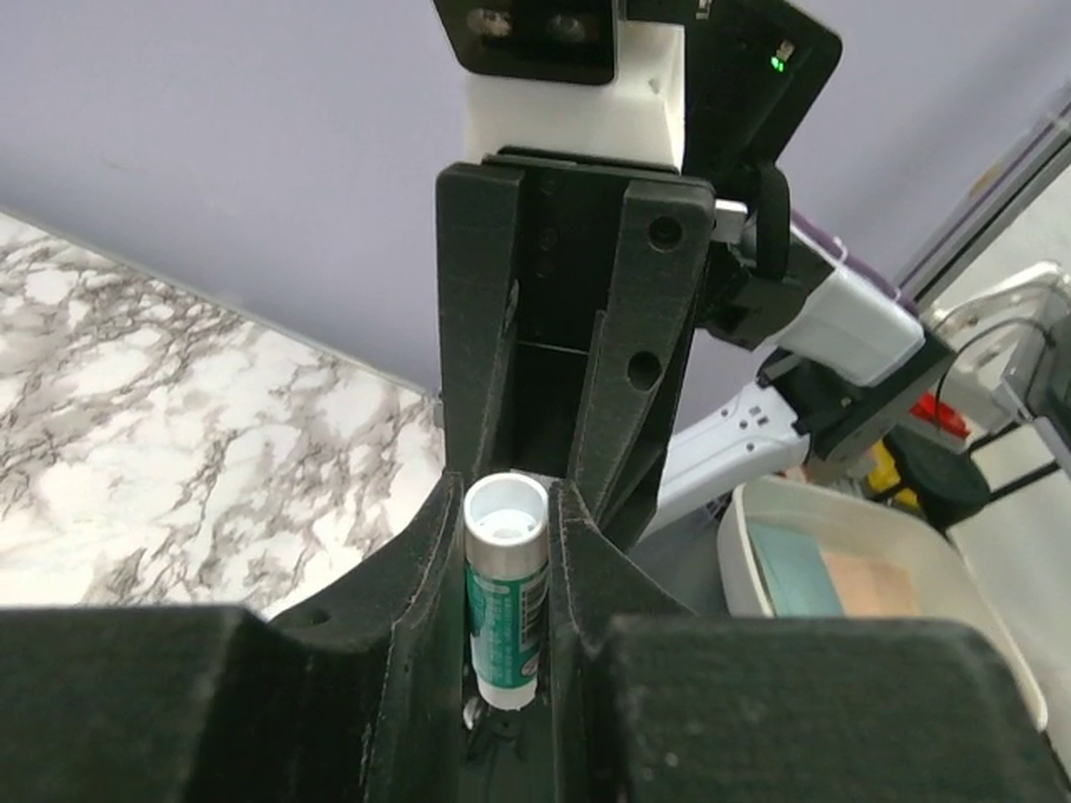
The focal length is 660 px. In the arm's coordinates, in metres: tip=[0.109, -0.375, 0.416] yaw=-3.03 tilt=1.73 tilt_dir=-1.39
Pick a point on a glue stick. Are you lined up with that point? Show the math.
Glue stick: pixel (507, 506)
Spot straight below the gripper: (511, 492)
Error right in the image ≈ -0.003 m
Error up in the image ≈ -0.008 m
Image right, in the arm's axes = (cos(yaw), sin(yaw)) = (cos(-3.03), sin(-3.03)) = (-0.994, -0.111)
Image up, in the arm's axes = (-sin(yaw), cos(yaw)) = (0.111, -0.994)
Move = error right × image right + error up × image up = -0.003 × (-0.994, -0.111) + (-0.008) × (0.111, -0.994) = (0.002, 0.008) m
New position = tip + move = (0.109, -0.375) + (0.002, 0.008) = (0.111, -0.367) m
Distance to move = √(0.002² + 0.008²) = 0.008 m
Lined up (within 0.02 m)? 0.008 < 0.02, so yes
